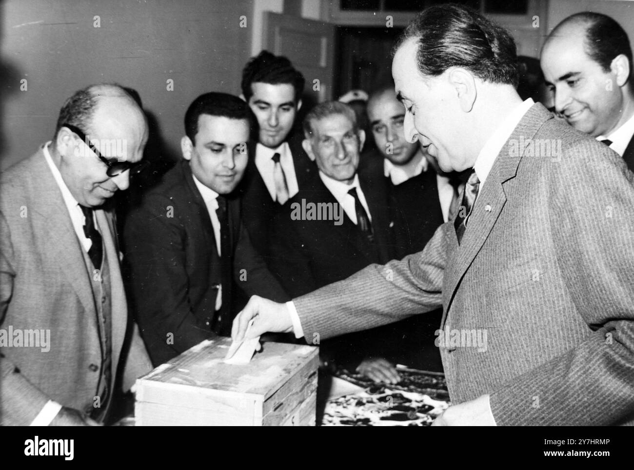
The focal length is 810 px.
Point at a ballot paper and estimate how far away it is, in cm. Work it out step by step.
Location: (243, 349)
Endpoints: (230, 363), (254, 319)
Size in pixels = sqrt((254 - 230)^2 + (363 - 319)^2) = 50 px
Actual size ≈ 9.7 cm
Distance = focal length * actual size / size in pixels = 810 * 9.7 / 50 = 157.1 cm
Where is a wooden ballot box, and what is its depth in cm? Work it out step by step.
Location: (230, 388)
Endpoints: (137, 396), (316, 381)
Size in pixels = sqrt((316 - 137)^2 + (396 - 381)^2) = 180 px
Actual size ≈ 32.0 cm
Distance = focal length * actual size / size in pixels = 810 * 32.0 / 180 = 144.0 cm
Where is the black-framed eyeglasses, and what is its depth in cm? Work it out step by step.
Location: (111, 162)
Endpoints: (62, 126), (137, 173)
Size in pixels = sqrt((137 - 62)^2 + (173 - 126)^2) = 89 px
Actual size ≈ 18.6 cm
Distance = focal length * actual size / size in pixels = 810 * 18.6 / 89 = 169.3 cm
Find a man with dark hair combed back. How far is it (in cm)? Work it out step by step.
Location: (196, 235)
Endpoints: (173, 357), (221, 94)
Size in pixels = sqrt((221 - 173)^2 + (357 - 94)^2) = 267 px
Actual size ≈ 59.4 cm
Distance = focal length * actual size / size in pixels = 810 * 59.4 / 267 = 180.2 cm
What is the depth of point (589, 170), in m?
1.306
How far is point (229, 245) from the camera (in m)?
1.858
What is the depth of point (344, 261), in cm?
193.9
